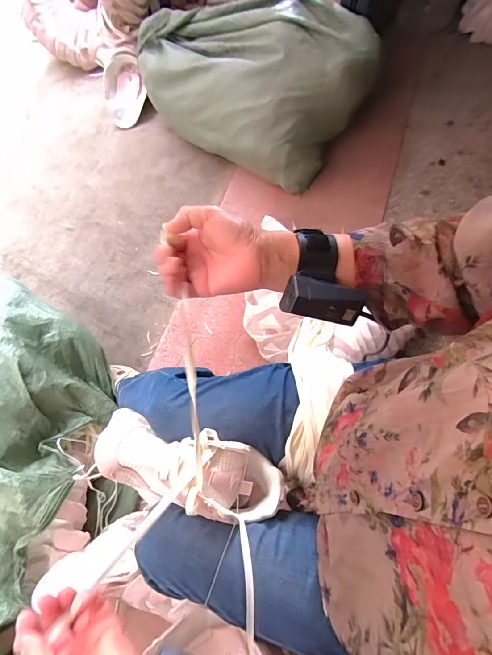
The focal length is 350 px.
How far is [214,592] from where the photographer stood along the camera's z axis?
1.272 ft

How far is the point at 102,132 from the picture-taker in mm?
1332

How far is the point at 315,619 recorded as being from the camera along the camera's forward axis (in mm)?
375

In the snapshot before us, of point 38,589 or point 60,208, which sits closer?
point 38,589

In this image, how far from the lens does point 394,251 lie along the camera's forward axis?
31.8 centimetres

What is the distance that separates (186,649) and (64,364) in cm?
59.3

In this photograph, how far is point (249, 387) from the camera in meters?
0.477

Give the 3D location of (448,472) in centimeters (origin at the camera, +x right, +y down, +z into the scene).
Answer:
(13.1, 9.4, 23.7)

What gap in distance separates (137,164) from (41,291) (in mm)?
580

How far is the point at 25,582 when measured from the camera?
653mm

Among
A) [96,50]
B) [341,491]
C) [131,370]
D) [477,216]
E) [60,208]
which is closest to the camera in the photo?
[477,216]

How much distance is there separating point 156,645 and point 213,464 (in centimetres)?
20.6

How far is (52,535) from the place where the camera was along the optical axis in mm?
679

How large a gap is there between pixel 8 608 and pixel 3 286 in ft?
2.067

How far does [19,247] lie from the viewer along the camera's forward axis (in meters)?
1.143

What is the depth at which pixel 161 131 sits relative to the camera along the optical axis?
1311 millimetres

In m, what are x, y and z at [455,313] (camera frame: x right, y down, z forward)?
(0.182, -0.013, 0.318)

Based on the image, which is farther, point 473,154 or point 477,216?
point 473,154

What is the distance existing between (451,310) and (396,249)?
71 millimetres

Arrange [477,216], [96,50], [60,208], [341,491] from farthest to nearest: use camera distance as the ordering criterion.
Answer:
[96,50] → [60,208] → [341,491] → [477,216]

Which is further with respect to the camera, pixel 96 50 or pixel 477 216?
pixel 96 50

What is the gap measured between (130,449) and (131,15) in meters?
1.549

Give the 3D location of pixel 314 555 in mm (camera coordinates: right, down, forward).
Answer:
(76, 260, 405)
